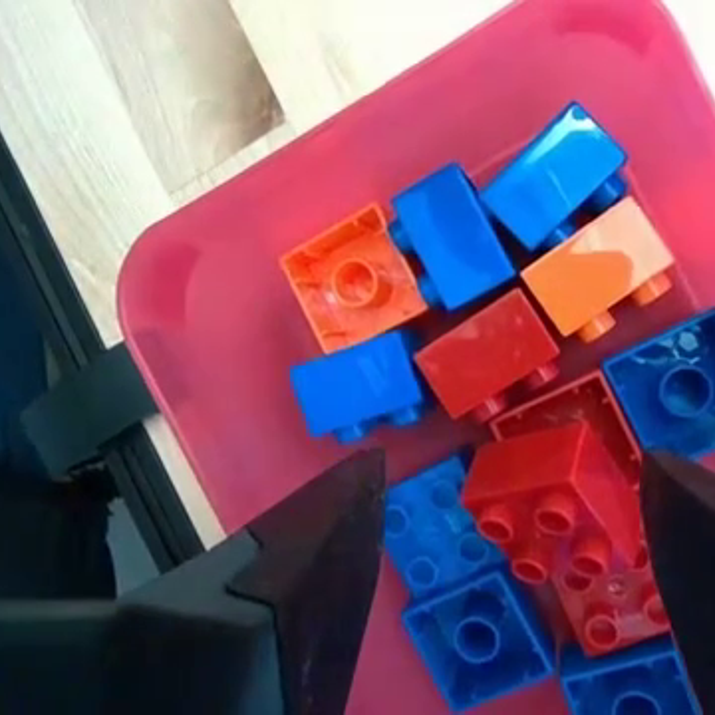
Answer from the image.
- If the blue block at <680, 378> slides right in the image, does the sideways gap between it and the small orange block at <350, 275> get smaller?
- No
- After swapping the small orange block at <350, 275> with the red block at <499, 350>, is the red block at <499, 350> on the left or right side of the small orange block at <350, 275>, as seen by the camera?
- Left
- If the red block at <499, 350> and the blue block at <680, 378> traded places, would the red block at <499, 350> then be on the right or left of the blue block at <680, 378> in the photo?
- Right
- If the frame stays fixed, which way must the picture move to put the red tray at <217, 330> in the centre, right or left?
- Right
